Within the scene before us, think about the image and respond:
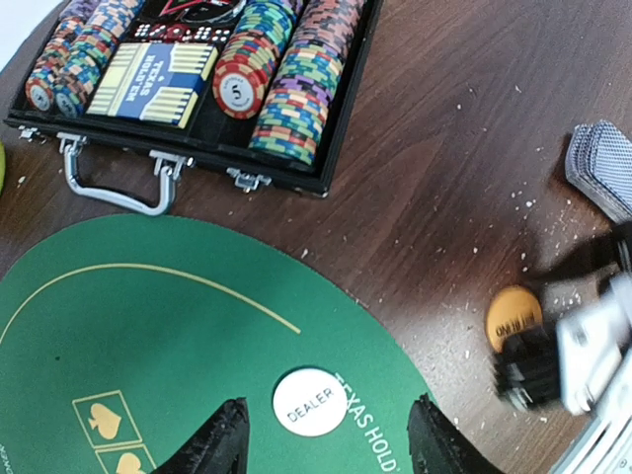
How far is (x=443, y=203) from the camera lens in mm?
217

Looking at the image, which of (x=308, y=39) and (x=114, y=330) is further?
(x=114, y=330)

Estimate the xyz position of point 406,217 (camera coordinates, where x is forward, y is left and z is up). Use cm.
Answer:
(21.6, -5.4, 1.9)

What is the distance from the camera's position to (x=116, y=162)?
21.4 centimetres

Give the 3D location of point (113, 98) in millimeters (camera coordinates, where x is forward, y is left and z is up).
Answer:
(192, 155, 108)

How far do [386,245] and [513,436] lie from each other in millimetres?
186

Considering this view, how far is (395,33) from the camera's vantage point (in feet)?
0.75

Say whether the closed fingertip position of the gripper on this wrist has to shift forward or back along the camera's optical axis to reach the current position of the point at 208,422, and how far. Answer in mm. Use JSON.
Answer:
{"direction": "back", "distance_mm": 18}

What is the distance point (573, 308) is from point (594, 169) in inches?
4.41

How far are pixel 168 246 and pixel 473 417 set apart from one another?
247 millimetres

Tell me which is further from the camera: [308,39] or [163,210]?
[163,210]

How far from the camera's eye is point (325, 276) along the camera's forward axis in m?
0.21

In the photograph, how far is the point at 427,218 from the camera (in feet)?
0.71

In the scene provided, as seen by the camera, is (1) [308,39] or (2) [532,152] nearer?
(1) [308,39]

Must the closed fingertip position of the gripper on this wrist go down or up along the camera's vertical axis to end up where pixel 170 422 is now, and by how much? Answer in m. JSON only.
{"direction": "down", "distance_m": 0.072}

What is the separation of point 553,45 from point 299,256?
1.053ft

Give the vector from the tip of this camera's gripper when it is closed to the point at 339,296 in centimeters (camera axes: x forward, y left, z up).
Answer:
(11.4, -0.8, 2.1)

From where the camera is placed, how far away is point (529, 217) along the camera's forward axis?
0.717ft

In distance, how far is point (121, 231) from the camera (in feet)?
0.68

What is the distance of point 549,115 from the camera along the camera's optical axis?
22.8 centimetres

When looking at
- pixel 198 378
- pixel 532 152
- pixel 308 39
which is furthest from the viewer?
pixel 532 152

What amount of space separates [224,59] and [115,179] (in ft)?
0.40

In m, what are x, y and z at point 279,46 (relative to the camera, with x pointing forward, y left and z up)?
(0.190, 0.030, 0.131)

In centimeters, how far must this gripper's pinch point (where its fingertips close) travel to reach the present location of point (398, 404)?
13.0

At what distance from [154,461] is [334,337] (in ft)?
0.56

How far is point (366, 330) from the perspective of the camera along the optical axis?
206 mm

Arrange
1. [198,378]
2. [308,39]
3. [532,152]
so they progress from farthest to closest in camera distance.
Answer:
1. [532,152]
2. [198,378]
3. [308,39]
